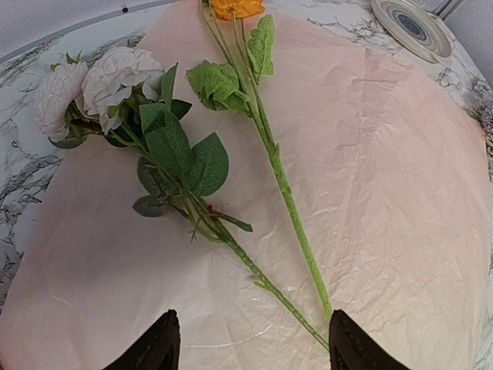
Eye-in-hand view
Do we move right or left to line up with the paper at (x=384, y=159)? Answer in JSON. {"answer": "right"}
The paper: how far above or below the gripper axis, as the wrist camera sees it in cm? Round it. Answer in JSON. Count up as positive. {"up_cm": 1}
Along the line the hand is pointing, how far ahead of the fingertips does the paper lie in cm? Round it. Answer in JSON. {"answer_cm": 18}
